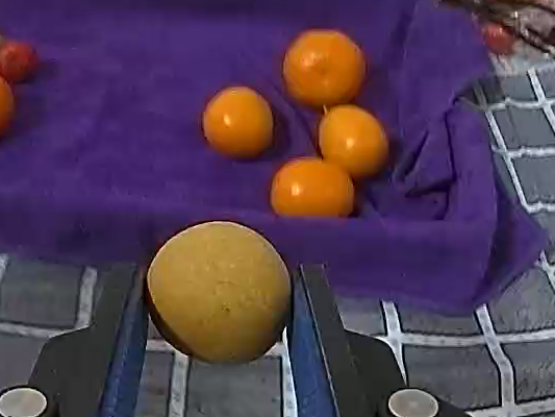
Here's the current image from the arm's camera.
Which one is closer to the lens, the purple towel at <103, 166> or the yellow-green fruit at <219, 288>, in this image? The yellow-green fruit
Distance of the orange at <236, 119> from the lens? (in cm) Approximately 30.5 centimeters
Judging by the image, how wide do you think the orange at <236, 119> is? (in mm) Approximately 34 millimeters
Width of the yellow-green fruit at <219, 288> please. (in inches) Approximately 1.0 inches
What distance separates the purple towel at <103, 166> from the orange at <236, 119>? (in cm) Approximately 7.0 centimeters
